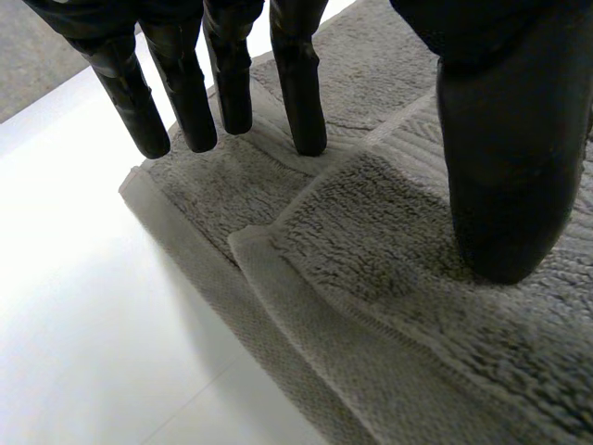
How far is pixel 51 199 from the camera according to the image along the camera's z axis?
11.00 inches

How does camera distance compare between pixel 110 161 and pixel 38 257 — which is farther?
pixel 110 161

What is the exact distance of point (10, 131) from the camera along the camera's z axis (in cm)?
44.9

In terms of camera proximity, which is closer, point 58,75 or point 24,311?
point 24,311

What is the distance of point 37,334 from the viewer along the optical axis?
18.6 centimetres

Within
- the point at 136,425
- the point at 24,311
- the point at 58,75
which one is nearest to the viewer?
the point at 136,425

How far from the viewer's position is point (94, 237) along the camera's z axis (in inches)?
8.73

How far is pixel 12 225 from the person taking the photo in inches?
10.86

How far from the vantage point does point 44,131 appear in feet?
1.30

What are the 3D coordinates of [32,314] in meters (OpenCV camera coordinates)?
(-0.144, 0.049, 0.197)

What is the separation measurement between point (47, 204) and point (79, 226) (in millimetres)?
64

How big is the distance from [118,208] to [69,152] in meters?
0.14

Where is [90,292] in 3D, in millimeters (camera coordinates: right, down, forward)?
(-109, 35, 191)

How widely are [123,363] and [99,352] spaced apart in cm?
1.7

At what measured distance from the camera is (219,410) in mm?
131

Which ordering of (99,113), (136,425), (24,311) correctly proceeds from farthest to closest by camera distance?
(99,113), (24,311), (136,425)

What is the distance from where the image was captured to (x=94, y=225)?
0.757 ft

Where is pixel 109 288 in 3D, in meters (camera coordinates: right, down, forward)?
(-0.097, 0.033, 0.187)

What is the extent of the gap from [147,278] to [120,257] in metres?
0.03

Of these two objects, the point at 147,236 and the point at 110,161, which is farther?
the point at 110,161

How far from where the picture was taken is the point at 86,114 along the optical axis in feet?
1.24

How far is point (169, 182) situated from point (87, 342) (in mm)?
98

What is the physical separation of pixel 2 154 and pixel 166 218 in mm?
333
